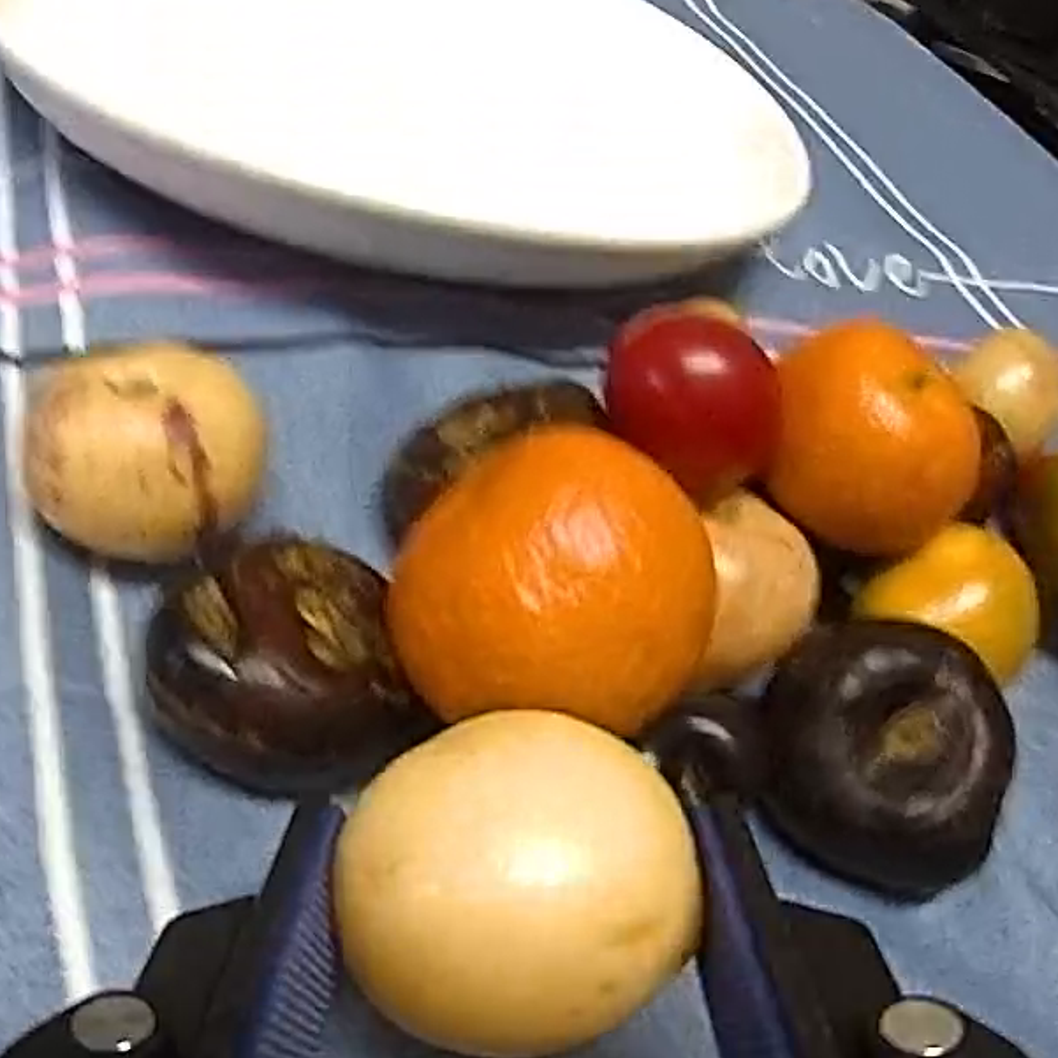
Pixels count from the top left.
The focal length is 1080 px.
Prompt: gripper aperture needed for the pale fruit near 516,879?
(a) 0.09 m
(b) 0.04 m
Response: b

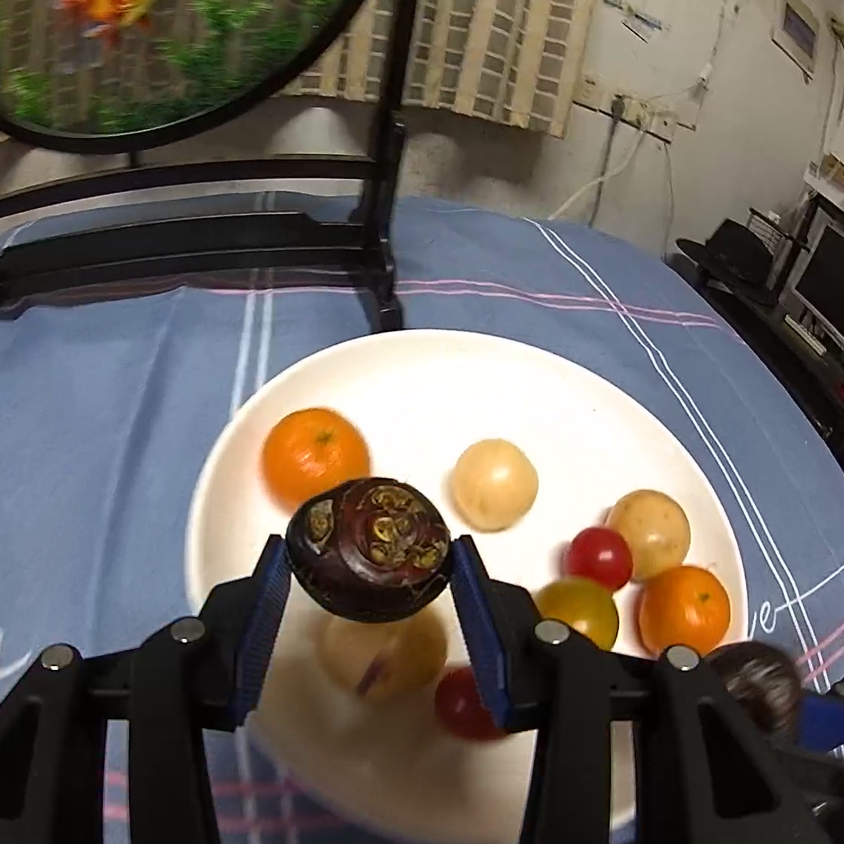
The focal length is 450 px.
Prompt: gripper aperture needed for the dark brown round fruit near 368,541?
(a) 0.02 m
(b) 0.04 m
Response: b

